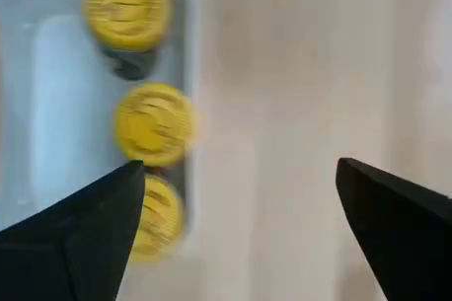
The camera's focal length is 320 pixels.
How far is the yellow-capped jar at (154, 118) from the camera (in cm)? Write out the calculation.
Actual span ≈ 4.7 cm
Endpoints: (154, 83), (154, 166)
Span in pixels = 166 - 83 = 83 px
Distance = focal length · actual span / span in pixels = 320 · 4.7 / 83 = 18.1 cm
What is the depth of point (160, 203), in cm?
18.1
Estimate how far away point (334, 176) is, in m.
0.323
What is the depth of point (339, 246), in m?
0.322
